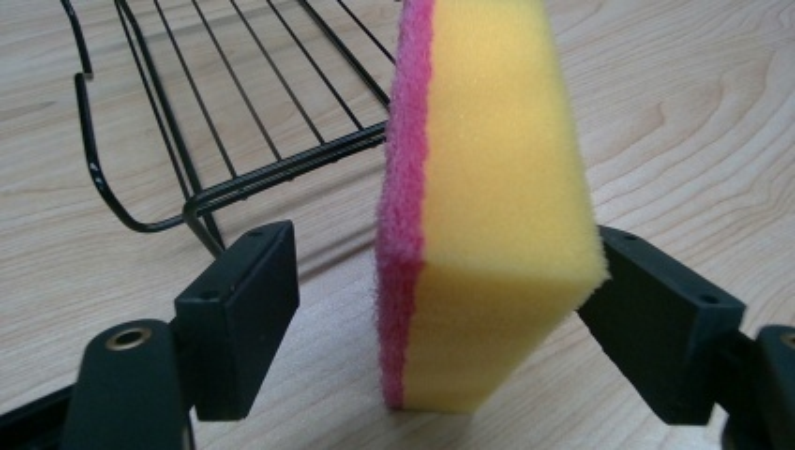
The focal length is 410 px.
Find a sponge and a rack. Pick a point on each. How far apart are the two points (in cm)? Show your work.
Sponge: at (490, 257), depth ≈ 5.1 cm
Rack: at (235, 40), depth ≈ 25.2 cm
Gap in the image plane ≈ 16.4 cm
Depth gap = 25.2 - 5.1 = 20.1 cm
Total distance = √(gap in the image plane² + depth gap²) = √(16.4² + 20.1²) = 25.9 cm
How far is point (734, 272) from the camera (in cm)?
17.5
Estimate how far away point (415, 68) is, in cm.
7.0
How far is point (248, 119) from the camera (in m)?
0.215
